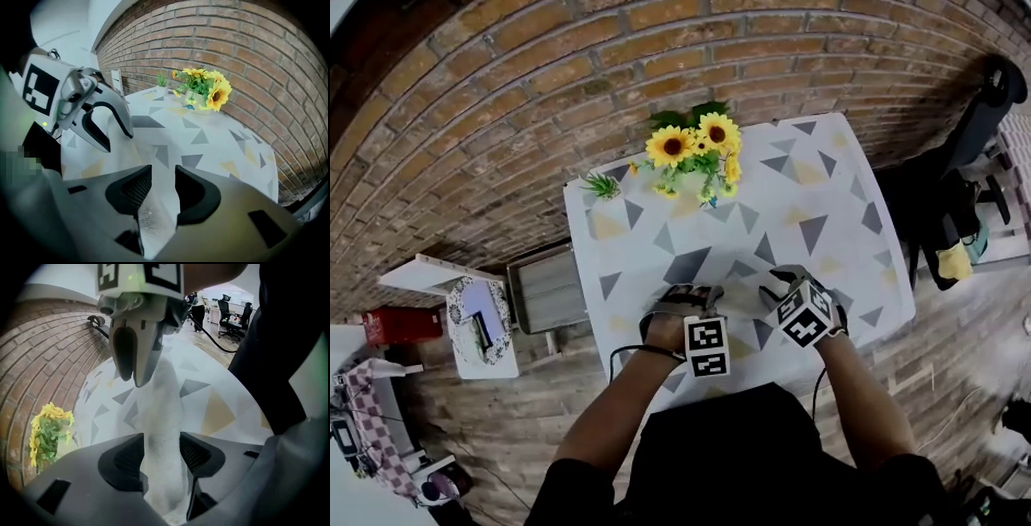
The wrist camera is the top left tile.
Question: between the point at column 187, row 64 and the point at column 213, row 99 which is further from camera
Answer: The point at column 187, row 64 is farther.

Question: between the point at column 132, row 92 and the point at column 170, row 141 which is further from camera
Answer: The point at column 132, row 92 is farther.

Question: between the point at column 161, row 133 and the point at column 139, row 66 which is further from camera
Answer: The point at column 139, row 66 is farther.

Question: What's the straight distance from the point at column 170, row 141 over to the point at column 213, row 99?
Answer: About 18.4 centimetres, straight-line.

Question: Along the viewing direction, how far away is the point at column 223, row 114?
Answer: 31.9 centimetres, roughly.

